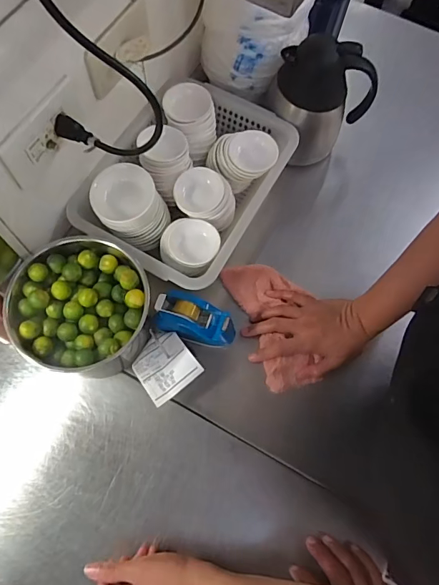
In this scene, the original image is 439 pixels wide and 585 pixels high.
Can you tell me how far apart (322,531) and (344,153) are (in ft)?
1.97

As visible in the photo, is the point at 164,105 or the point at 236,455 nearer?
the point at 236,455

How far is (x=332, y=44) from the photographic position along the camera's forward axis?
23.46 inches

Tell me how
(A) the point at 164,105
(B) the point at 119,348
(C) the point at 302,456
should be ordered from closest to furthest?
(B) the point at 119,348 → (C) the point at 302,456 → (A) the point at 164,105

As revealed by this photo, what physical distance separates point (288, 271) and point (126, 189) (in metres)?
0.29

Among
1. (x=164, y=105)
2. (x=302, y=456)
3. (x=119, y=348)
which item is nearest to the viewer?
(x=119, y=348)

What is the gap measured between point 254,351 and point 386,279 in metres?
0.21

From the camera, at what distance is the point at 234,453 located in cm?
58.2

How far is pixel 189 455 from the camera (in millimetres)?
580

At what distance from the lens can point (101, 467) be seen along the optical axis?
1.874ft

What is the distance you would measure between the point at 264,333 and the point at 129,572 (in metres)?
0.33

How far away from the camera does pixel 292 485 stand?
1.853ft

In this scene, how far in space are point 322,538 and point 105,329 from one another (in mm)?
385

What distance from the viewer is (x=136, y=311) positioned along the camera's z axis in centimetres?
54.4

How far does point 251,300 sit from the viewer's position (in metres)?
0.65

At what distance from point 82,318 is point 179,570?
0.32 meters

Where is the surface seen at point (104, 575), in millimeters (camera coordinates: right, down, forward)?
(-128, 316, 475)

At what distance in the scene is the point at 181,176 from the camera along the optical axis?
2.012ft

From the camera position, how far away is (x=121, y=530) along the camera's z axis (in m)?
0.55

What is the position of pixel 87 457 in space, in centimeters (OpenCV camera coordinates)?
(-17.8, 22.3, 57.4)

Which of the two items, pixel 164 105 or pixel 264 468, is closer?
pixel 264 468

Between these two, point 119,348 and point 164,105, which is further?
point 164,105

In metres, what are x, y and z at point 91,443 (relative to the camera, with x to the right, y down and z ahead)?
(-0.175, 0.206, 0.580)
